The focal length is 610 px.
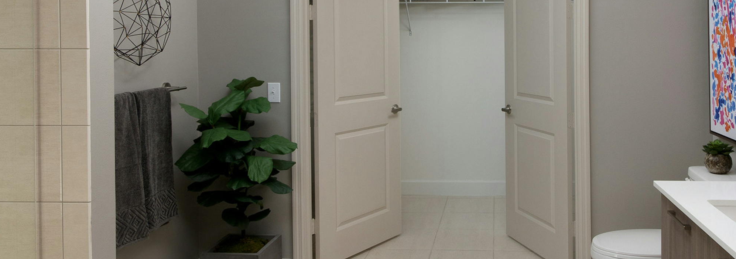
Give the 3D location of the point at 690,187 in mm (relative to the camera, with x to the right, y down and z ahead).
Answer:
(1069, 193, 1894)

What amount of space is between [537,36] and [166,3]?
182 cm

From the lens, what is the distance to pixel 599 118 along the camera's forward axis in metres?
2.82

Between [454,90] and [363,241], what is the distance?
5.75 ft

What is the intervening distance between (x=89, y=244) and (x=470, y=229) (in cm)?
273

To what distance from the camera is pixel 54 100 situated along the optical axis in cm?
165

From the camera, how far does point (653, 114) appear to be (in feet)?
9.13

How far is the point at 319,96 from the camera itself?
10.2 feet

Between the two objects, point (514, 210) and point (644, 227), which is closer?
point (644, 227)

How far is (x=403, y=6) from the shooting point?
15.6ft

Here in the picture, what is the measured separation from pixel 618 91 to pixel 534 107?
0.52m

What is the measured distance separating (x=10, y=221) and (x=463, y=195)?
3774 mm

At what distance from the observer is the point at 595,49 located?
2787 millimetres

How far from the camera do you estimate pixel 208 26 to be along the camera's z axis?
3115 mm

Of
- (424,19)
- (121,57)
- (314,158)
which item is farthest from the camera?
(424,19)

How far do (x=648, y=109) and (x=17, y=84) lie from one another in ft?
8.20

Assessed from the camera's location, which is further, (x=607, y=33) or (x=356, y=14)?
(x=356, y=14)

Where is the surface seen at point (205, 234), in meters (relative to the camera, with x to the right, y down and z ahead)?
(-0.79, 0.52, 3.22)

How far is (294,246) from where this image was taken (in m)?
3.15

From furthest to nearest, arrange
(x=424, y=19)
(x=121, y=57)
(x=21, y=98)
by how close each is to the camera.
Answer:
1. (x=424, y=19)
2. (x=121, y=57)
3. (x=21, y=98)

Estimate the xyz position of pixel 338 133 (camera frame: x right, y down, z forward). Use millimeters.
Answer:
(-139, 15, 3254)

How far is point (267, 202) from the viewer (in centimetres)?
318
